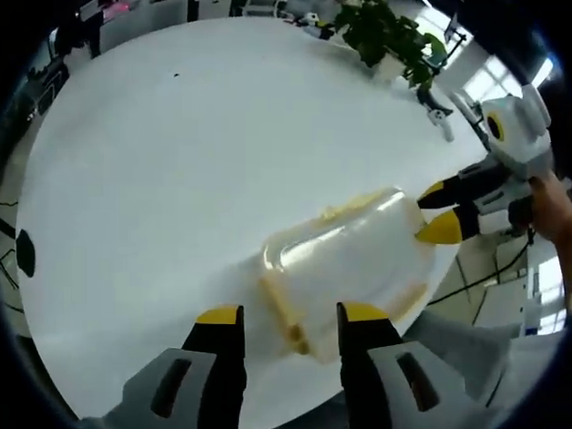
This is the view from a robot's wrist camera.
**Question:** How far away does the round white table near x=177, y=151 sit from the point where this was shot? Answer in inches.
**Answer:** approx. 8.6 inches

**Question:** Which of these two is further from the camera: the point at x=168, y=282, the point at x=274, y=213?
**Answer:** the point at x=274, y=213

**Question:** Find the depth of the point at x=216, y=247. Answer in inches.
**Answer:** approx. 7.5 inches

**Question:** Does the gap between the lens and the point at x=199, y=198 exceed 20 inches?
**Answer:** no

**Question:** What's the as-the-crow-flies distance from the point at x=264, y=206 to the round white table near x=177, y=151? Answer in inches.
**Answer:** approx. 5.6 inches

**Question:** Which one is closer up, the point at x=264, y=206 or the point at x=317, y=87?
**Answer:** the point at x=264, y=206

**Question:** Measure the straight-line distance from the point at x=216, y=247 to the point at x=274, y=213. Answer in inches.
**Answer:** approx. 3.0 inches

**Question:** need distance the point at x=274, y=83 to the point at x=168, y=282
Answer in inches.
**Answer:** approx. 14.7 inches

